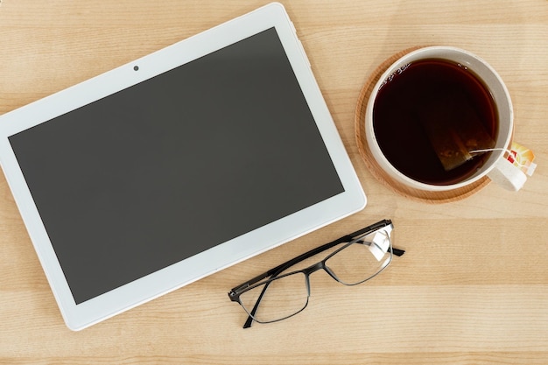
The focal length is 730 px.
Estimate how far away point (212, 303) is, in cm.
57.3
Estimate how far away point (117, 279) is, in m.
0.545
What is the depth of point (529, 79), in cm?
56.5
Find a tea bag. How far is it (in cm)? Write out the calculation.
Position in the image: (454, 129)
Opposite edges: (434, 94), (471, 158)
Apparent size = sqrt((471 - 434)^2 + (158 - 94)^2) = 74 px
Actual size ≈ 5.2 cm
Distance = focal length * actual size / apparent size = 730 * 5.2 / 74 = 51.3 cm
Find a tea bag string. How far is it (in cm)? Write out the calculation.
Position in the image: (501, 149)
Opposite edges: (468, 150), (525, 164)
Apparent size = sqrt((525 - 468)^2 + (164 - 150)^2) = 59 px
Actual size ≈ 4.2 cm
Distance = focal length * actual size / apparent size = 730 * 4.2 / 59 = 52.0 cm
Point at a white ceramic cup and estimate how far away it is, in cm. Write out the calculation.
Position in the image: (503, 113)
Opposite edges: (388, 69), (526, 178)
Apparent size = sqrt((526 - 388)^2 + (178 - 69)^2) = 176 px
Actual size ≈ 11.8 cm
Distance = focal length * actual size / apparent size = 730 * 11.8 / 176 = 48.9 cm
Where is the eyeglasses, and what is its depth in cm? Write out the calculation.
Position in the image: (295, 284)
Opposite edges: (244, 307), (389, 239)
Apparent size = sqrt((389 - 244)^2 + (307 - 239)^2) = 160 px
Actual size ≈ 12.6 cm
Distance = focal length * actual size / apparent size = 730 * 12.6 / 160 = 57.5 cm
